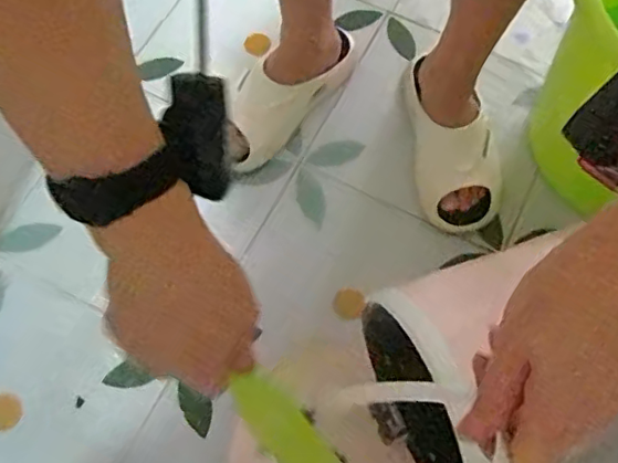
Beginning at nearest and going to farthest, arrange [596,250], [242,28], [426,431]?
[596,250]
[426,431]
[242,28]

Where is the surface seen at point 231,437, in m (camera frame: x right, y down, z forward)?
(-0.090, 0.241, 0.778)

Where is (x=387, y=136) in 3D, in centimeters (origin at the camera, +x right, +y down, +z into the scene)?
(11.4, -13.8, 92.9)

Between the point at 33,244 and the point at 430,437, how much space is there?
0.536 m

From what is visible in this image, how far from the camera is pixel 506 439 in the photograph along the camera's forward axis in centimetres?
31.9

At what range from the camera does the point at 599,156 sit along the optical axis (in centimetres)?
30.5

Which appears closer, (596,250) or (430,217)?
(596,250)

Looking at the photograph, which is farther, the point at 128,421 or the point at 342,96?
the point at 342,96

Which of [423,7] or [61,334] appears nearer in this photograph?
[61,334]

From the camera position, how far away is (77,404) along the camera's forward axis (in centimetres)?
76.0

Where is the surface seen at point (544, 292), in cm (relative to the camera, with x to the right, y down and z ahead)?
(11.6, 3.0, 31.9)

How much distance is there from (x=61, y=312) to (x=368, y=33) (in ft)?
1.919

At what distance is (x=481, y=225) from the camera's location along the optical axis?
2.734 feet

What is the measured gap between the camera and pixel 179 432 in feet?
2.522

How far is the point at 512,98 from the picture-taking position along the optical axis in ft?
3.138

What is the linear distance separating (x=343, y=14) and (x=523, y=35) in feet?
0.897

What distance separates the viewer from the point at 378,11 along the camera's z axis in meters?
0.992

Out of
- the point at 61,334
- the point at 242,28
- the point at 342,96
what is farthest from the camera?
the point at 242,28

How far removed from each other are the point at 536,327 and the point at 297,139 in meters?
0.624

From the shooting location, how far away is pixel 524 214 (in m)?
0.852

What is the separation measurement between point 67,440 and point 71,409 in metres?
0.034

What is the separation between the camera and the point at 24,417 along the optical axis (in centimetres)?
74.8

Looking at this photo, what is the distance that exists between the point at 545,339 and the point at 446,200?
52.0 centimetres
